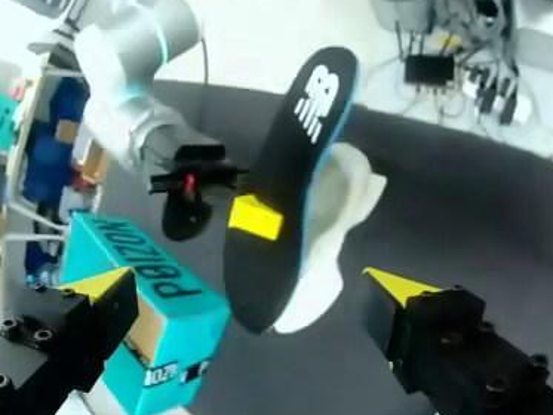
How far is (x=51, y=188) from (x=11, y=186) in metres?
0.450

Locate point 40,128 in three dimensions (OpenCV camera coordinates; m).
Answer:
(-1.984, -0.593, 2.034)

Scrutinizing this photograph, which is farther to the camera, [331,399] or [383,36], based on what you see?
[383,36]

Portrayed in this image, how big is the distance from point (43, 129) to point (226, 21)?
1.770m

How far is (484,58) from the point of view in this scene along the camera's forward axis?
0.864 metres

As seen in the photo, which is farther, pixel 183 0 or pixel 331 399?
pixel 331 399

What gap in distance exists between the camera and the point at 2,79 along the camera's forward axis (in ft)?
5.840

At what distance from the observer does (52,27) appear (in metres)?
1.844

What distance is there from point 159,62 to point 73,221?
18.86 inches

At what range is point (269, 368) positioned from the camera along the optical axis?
20.05 inches

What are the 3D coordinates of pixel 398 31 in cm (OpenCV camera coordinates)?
(47.7, -63.7, 98.2)

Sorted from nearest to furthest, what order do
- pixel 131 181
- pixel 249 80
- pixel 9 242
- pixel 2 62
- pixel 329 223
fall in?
pixel 329 223 → pixel 131 181 → pixel 249 80 → pixel 2 62 → pixel 9 242

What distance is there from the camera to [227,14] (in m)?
1.722

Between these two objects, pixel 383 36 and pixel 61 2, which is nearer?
pixel 383 36

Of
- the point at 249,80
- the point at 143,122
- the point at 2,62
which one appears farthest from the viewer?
the point at 2,62

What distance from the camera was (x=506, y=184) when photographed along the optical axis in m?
0.350

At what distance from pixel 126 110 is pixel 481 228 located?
493mm

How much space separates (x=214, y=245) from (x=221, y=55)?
58.99 inches

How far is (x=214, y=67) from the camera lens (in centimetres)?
172.5

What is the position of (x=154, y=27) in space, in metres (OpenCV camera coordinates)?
(-0.150, -0.220, 0.320)

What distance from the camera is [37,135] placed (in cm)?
199.7

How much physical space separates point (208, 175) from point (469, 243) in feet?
1.155

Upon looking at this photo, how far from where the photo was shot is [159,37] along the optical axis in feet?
1.081
